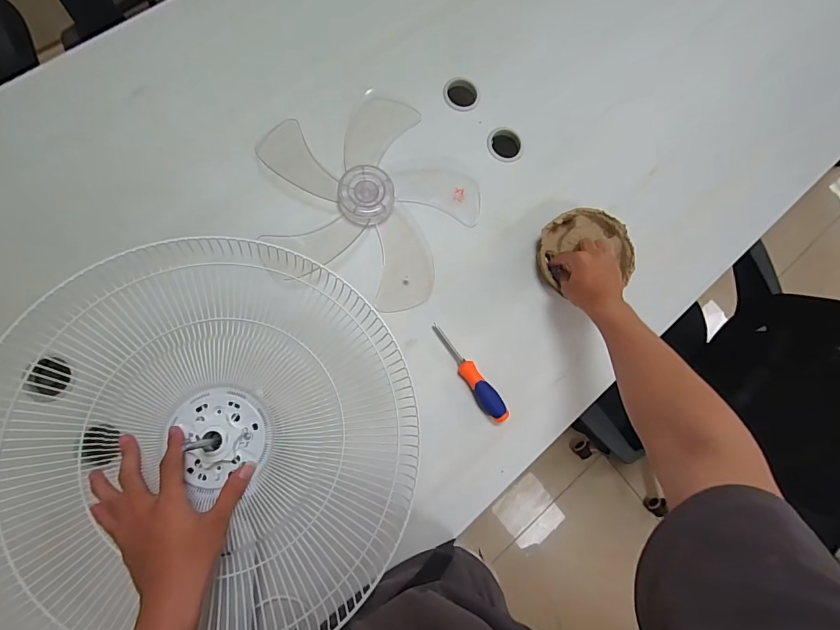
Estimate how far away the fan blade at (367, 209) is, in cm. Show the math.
Edges: (290, 119), (468, 226)
Actual span parallel to the image plane ≈ 34.3 cm
Span in pixels = √((468 - 290)² + (226 - 119)²) = 208 px
Focal length ≈ 410 px
Distance from the camera = focal length · actual span / span in pixels = 410 · 34.3 / 208 = 67.6 cm
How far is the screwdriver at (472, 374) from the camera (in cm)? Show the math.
Edges: (435, 324), (501, 422)
Actual span parallel to the image plane ≈ 18.9 cm
Span in pixels = √((501 - 435)² + (422 - 324)²) = 118 px
Distance from the camera = focal length · actual span / span in pixels = 410 · 18.9 / 118 = 65.7 cm
